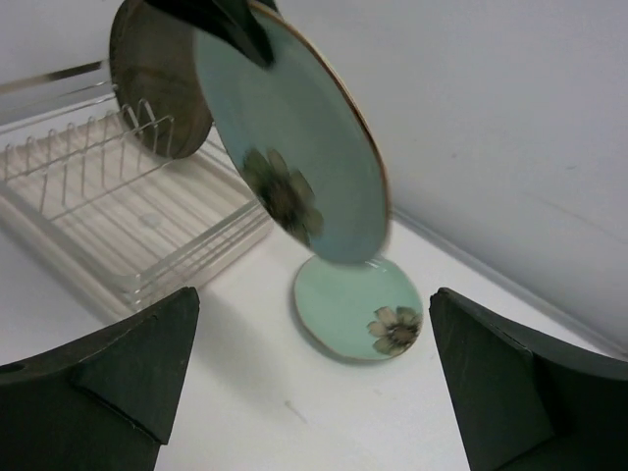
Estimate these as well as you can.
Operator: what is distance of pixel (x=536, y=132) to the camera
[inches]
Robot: 23.4
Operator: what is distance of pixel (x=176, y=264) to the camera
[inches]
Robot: 17.4
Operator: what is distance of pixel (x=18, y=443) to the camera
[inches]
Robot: 2.4
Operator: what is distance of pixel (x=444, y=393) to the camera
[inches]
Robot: 20.4
